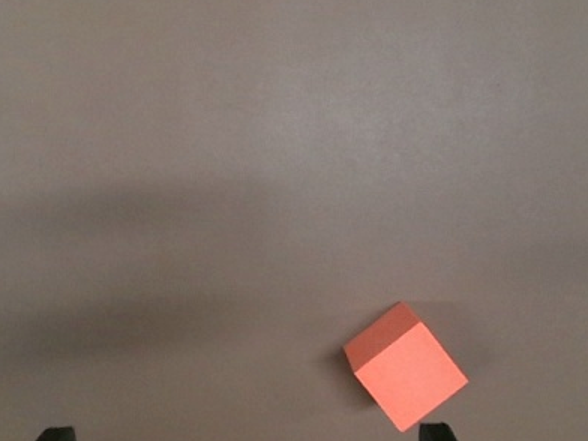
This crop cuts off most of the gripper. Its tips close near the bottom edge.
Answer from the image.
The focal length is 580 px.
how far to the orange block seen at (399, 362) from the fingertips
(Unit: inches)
10.8
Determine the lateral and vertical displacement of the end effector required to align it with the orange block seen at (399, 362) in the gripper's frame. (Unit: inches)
right by 3.7; down by 2.8
